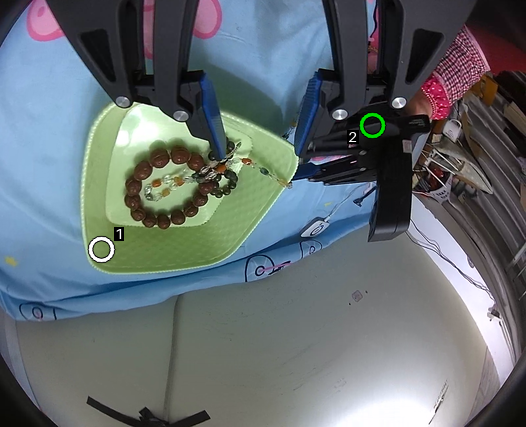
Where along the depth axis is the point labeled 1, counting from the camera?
about 14.1 centimetres
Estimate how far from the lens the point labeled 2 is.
about 12.6 centimetres
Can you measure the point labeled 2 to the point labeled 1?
about 25.4 centimetres
